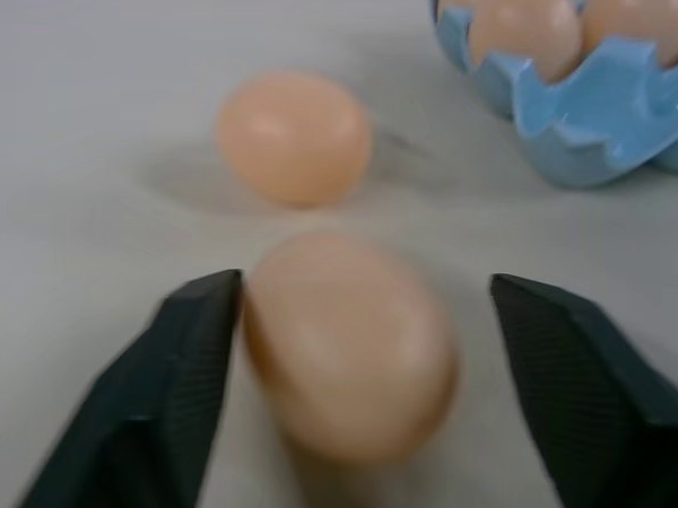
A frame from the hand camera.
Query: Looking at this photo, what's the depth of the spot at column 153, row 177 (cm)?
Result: about 15.2 centimeters
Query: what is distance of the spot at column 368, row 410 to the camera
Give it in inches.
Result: about 3.1 inches
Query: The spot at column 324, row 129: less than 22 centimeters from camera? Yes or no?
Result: yes
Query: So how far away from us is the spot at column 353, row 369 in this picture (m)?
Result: about 0.079 meters
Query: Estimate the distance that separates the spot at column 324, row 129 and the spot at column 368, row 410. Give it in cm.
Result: about 8.1 centimeters
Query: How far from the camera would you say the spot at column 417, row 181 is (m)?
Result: about 0.161 meters
